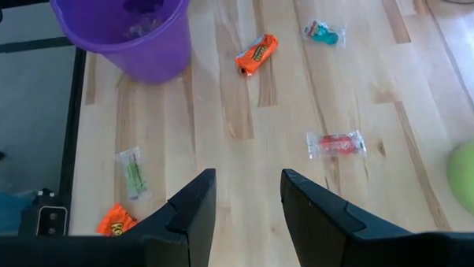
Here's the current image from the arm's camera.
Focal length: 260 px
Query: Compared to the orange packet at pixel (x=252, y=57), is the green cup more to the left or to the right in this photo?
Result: right
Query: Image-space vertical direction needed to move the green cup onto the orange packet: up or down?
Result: up
